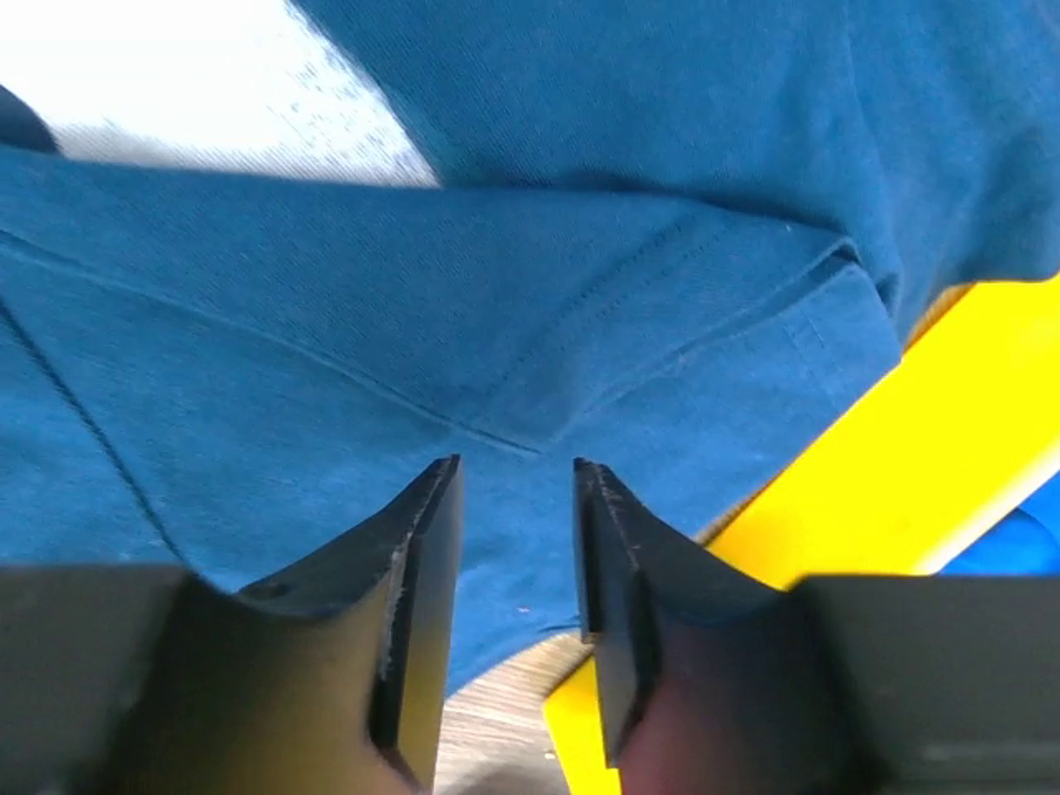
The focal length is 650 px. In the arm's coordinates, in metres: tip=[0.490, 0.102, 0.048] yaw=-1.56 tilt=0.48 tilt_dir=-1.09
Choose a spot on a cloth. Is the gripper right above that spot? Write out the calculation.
Cloth: at (693, 231)
Spot straight below the gripper: (494, 433)
Offset right in the image ≈ 0.053 m
Offset up in the image ≈ 0.042 m
Image right, in the arm's axes = (cos(yaw), sin(yaw)) = (cos(-1.56), sin(-1.56)) = (0.011, -1.000)
Image up, in the arm's axes = (-sin(yaw), cos(yaw)) = (1.000, 0.011)
Move = offset right · image right + offset up · image up = 0.053 · (0.011, -1.000) + 0.042 · (1.000, 0.011) = (0.043, -0.053) m
Target = tip + move = (0.490, 0.102) + (0.043, -0.053) = (0.533, 0.049) m
Length of the move = √(0.043² + (-0.053)²) = 0.068 m
Lined up (within 0.02 m)? 0.068 ≥ 0.02, so no
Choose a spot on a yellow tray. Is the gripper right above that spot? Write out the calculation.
Yellow tray: at (951, 439)
Spot straight below the gripper: (494, 433)
Offset right in the image ≈ 0.148 m
Offset up in the image ≈ -0.033 m
Image right, in the arm's axes = (cos(yaw), sin(yaw)) = (cos(-1.56), sin(-1.56)) = (0.011, -1.000)
Image up, in the arm's axes = (-sin(yaw), cos(yaw)) = (1.000, 0.011)
Move = offset right · image right + offset up · image up = 0.148 · (0.011, -1.000) + (-0.033) · (1.000, 0.011) = (-0.031, -0.148) m
Target = tip + move = (0.490, 0.102) + (-0.031, -0.148) = (0.459, -0.046) m
Length of the move = √((-0.031)² + (-0.148)²) = 0.151 m
Lined up (within 0.02 m)? 0.151 ≥ 0.02, so no
